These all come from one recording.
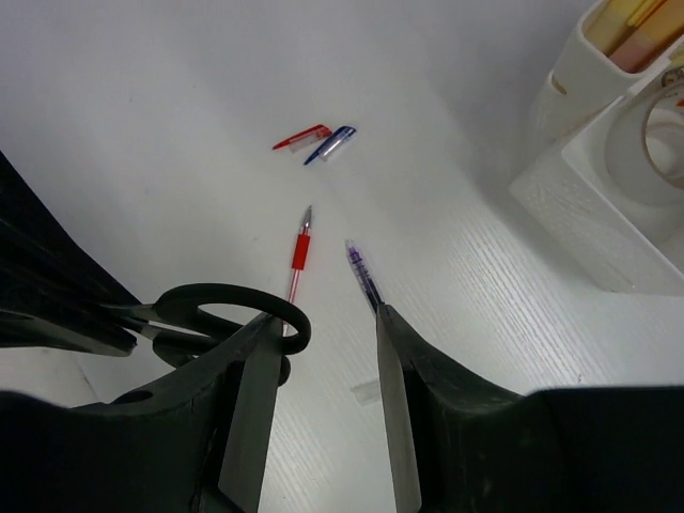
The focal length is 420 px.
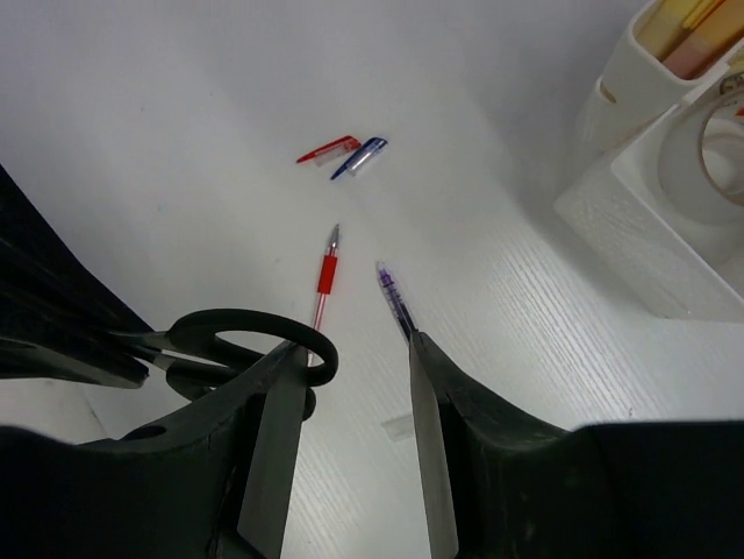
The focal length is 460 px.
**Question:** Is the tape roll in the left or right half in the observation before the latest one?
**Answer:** right

